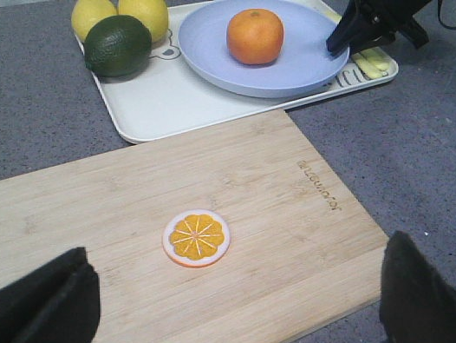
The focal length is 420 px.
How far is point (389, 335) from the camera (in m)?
0.100
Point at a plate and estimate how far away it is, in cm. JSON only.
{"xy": [305, 67], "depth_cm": 56.9}
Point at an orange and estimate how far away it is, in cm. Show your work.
Pixel: (255, 29)
Opposite edges: (226, 36), (283, 36)
Apparent size = 283 - 226 = 57 px
True size ≈ 7.1 cm
Distance from the camera = focal length · true size / apparent size = 420 · 7.1 / 57 = 52.3 cm
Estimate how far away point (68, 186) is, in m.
0.392
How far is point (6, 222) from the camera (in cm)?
36.2
